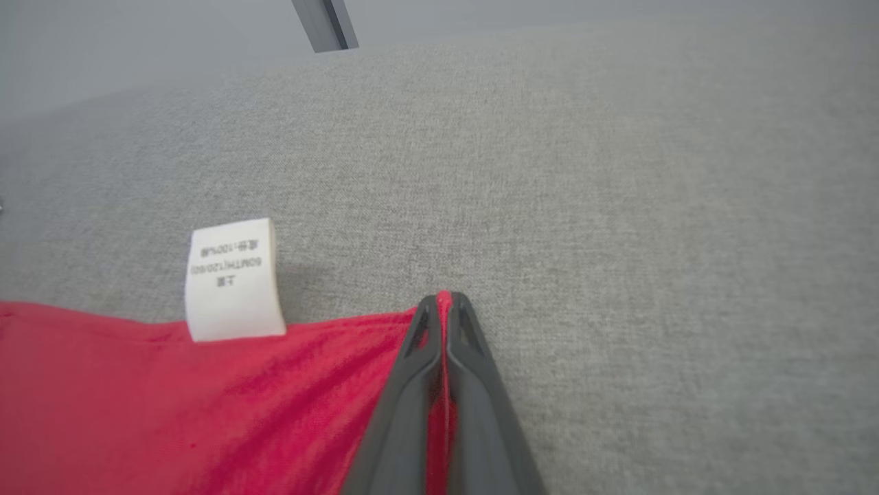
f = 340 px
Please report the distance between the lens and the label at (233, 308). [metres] 0.089 m.
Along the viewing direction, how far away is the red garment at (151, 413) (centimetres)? 8.7 cm.
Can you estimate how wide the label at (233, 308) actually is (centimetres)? 2.4 cm.
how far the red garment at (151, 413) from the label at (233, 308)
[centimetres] 3.5 cm.
